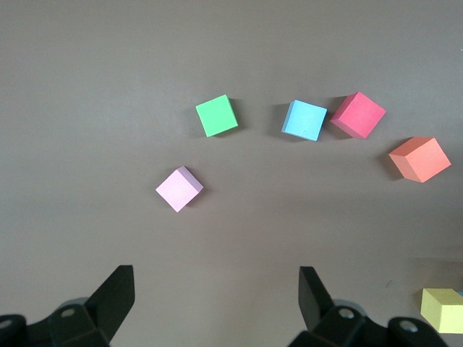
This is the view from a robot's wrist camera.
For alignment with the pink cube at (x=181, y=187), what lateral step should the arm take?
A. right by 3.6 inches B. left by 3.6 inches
B.

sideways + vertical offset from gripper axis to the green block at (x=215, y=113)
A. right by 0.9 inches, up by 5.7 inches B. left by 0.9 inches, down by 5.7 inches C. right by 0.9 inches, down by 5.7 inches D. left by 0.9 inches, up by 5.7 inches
D.

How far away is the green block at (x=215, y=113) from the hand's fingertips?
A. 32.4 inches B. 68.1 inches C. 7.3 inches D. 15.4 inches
D.

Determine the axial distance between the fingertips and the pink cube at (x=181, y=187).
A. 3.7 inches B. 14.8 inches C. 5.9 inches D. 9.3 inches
B.

